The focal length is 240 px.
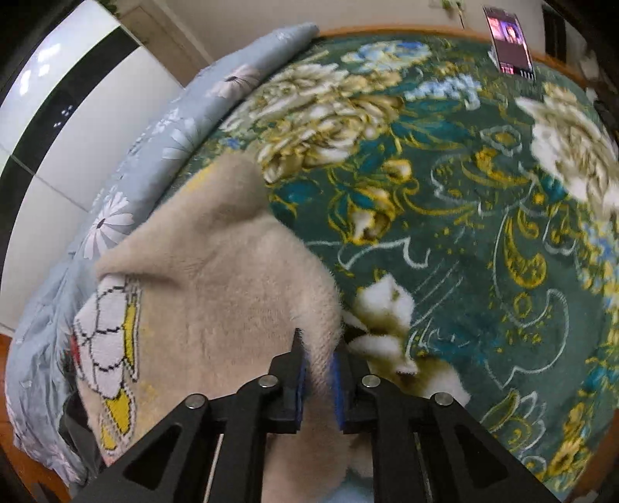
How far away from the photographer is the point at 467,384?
13.3 centimetres

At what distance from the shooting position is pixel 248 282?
0.143m

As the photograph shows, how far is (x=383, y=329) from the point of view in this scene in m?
0.172

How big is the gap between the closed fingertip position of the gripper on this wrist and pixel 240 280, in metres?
0.059

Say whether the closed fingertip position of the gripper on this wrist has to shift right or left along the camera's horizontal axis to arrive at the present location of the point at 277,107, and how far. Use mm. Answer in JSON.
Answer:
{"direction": "left", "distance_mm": 68}

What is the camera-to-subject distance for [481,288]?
0.495ft

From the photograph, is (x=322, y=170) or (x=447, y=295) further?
(x=322, y=170)

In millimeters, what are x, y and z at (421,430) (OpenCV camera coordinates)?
(36, 52, 61)

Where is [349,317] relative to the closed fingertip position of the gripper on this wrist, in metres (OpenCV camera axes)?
(0.027, -0.002, 0.057)

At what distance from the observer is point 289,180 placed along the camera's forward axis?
0.878ft

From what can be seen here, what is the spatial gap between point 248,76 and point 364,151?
1.386 feet

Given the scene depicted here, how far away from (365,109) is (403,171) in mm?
139

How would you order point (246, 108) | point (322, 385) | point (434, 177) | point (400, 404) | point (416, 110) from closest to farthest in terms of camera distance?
point (400, 404) → point (322, 385) → point (434, 177) → point (416, 110) → point (246, 108)

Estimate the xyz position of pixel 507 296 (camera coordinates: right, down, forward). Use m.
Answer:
(0.149, 0.017, 0.139)

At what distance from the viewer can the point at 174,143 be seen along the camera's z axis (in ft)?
1.275

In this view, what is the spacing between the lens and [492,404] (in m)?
0.118

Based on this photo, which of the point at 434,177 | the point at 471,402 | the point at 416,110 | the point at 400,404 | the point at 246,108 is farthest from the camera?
the point at 246,108

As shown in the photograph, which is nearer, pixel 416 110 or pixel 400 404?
pixel 400 404

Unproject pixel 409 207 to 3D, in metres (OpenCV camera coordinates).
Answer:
(0.085, -0.059, 0.196)

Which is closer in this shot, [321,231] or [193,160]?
[321,231]

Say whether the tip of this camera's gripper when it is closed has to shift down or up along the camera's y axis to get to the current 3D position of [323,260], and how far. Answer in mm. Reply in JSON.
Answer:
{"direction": "up", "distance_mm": 48}

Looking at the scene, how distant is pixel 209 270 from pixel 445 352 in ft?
0.577

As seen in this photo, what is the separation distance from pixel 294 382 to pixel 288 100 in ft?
1.491

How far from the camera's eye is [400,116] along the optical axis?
23.9cm

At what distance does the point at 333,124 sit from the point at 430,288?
248 mm

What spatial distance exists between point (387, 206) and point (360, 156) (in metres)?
0.079

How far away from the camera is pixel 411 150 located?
0.215 metres
